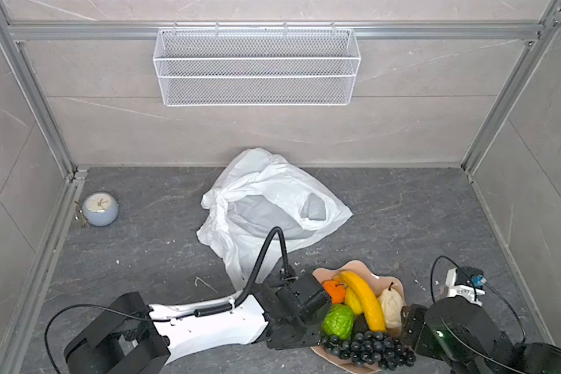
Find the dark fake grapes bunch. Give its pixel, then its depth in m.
(382, 351), 0.791 m
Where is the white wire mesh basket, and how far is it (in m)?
(326, 72), 0.896 m
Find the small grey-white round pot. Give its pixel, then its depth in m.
(100, 208), 1.081 m
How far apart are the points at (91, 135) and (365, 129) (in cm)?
76.6
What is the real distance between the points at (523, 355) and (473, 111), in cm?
80.3
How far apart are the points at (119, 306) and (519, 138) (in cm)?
104.9
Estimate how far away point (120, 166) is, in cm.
123.8
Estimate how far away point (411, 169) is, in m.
1.236
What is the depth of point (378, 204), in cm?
114.5
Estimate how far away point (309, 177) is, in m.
1.043
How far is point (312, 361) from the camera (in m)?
0.872
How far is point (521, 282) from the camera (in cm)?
104.8
